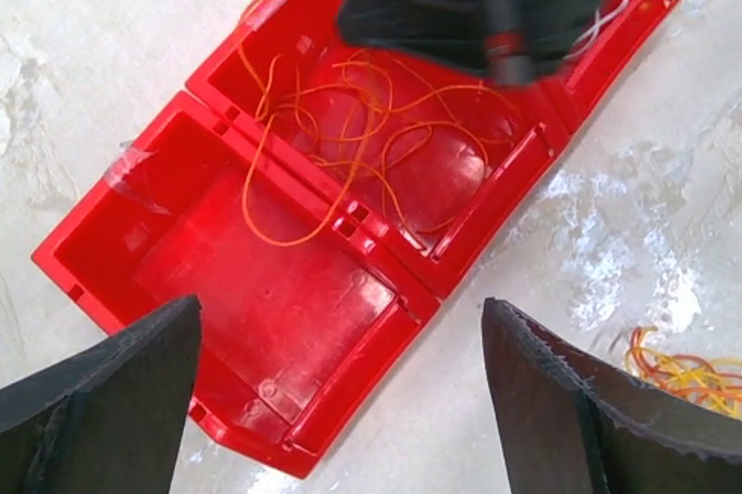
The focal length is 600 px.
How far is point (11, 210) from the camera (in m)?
0.401
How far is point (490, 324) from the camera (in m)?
0.137
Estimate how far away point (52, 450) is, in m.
0.077
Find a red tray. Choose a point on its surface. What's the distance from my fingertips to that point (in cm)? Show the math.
Where the fingertips would meet: pixel (338, 309), depth ≈ 14.8 cm
Red tray: pixel (309, 321), depth ≈ 35.9 cm
Forward = object depth - fingertip depth = 35.9 - 14.8 = 21.1 cm
Right of the fingertips ≈ -2.9 cm
Down from the fingertips ≈ 4.2 cm
Distance = √(forward² + right² + down²) = √(21.1² + (-2.9)² + 4.2²) = 21.7 cm
